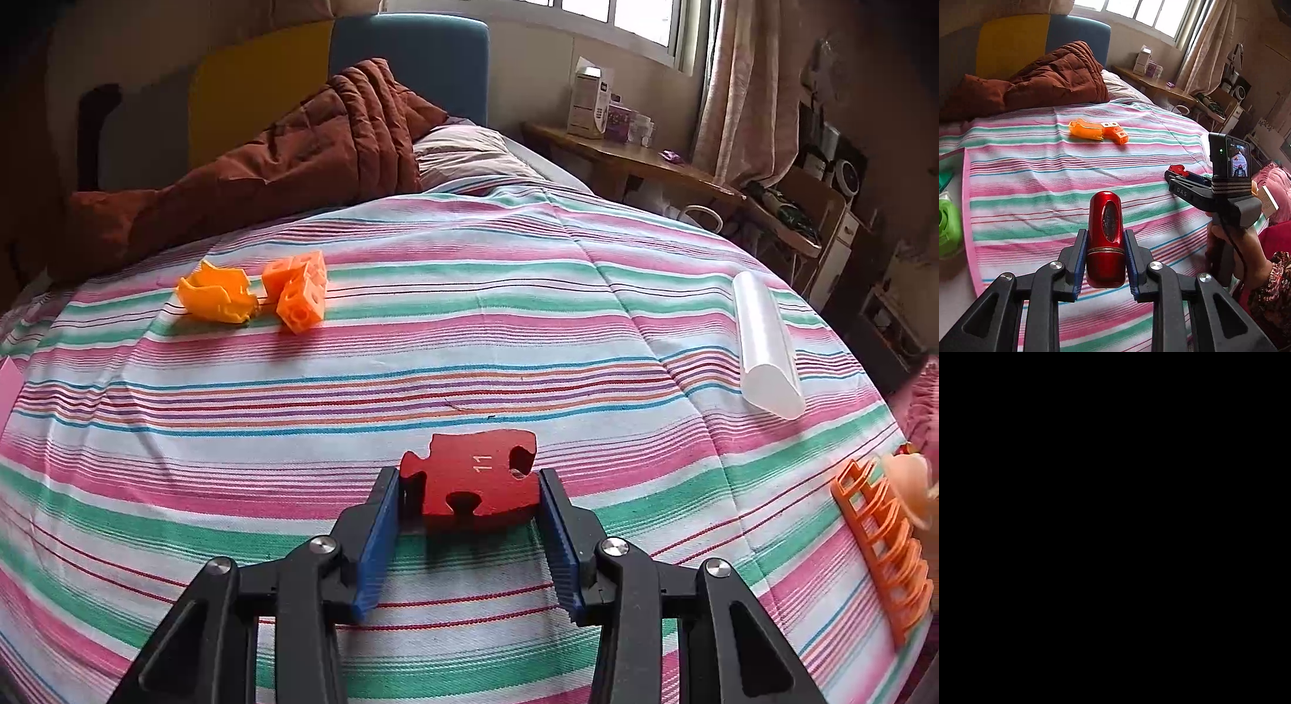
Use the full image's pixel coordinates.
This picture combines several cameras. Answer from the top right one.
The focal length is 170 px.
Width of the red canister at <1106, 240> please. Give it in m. 0.024 meters
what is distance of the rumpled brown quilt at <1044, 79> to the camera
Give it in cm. 33.3 centimeters
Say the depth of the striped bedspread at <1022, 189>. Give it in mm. 205 millimeters
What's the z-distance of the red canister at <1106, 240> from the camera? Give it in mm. 101 millimeters
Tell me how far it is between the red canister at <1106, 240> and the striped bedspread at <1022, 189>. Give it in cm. 15.6 centimeters
